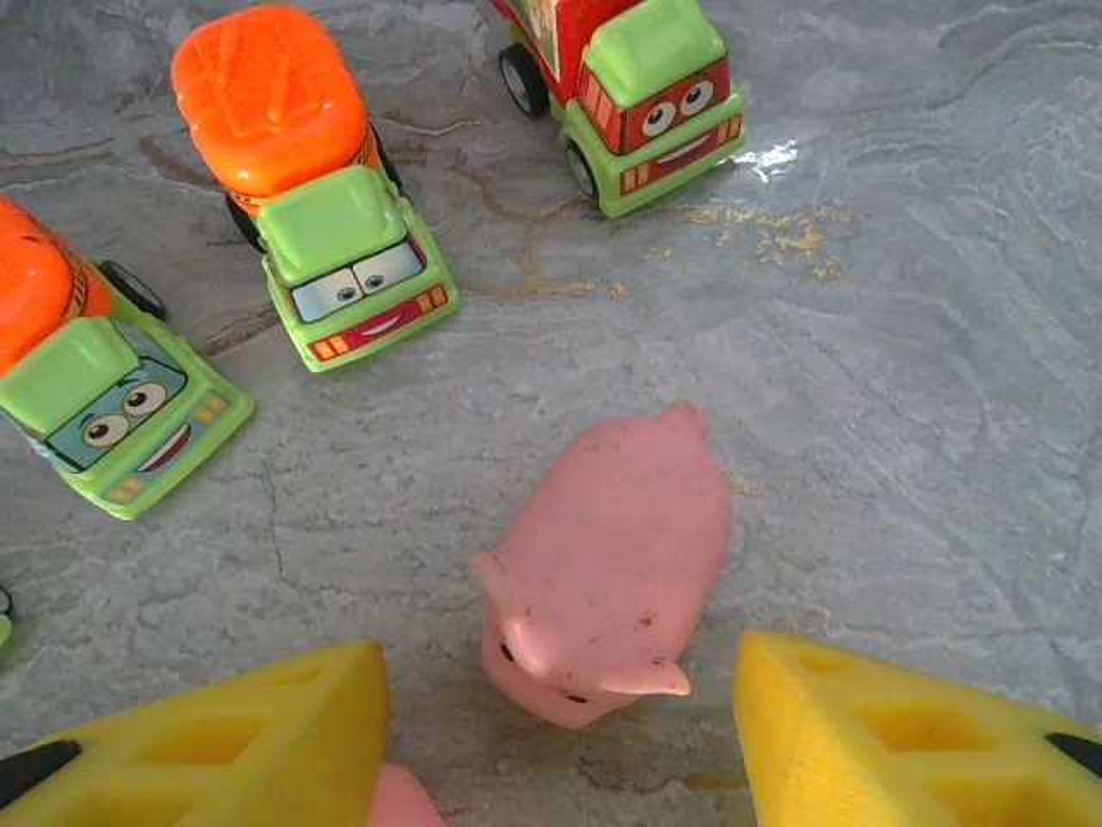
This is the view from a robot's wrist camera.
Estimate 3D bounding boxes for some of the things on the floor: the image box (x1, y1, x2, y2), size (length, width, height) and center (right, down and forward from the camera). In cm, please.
- pink toy pig: [470, 401, 734, 729], [4.8, 3.0, 2.8], [0.9, 2.2, 10.1] cm

